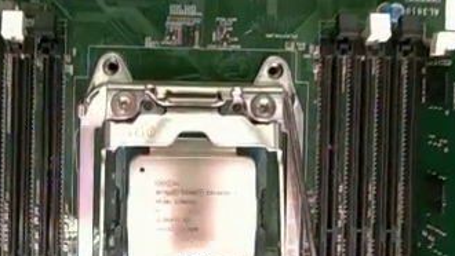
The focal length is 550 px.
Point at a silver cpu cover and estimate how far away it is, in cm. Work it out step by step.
Position in the image: (185, 164)
Edges: (77, 192), (297, 196)
Apparent span = sqrt((297 - 77)^2 + (196 - 192)^2) = 220 px
True span ≈ 7.4 cm
Depth = focal length * true span / apparent span = 550 * 7.4 / 220 = 18.5 cm
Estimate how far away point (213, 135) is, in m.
0.179
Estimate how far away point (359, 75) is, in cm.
18.3
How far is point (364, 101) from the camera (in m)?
0.184
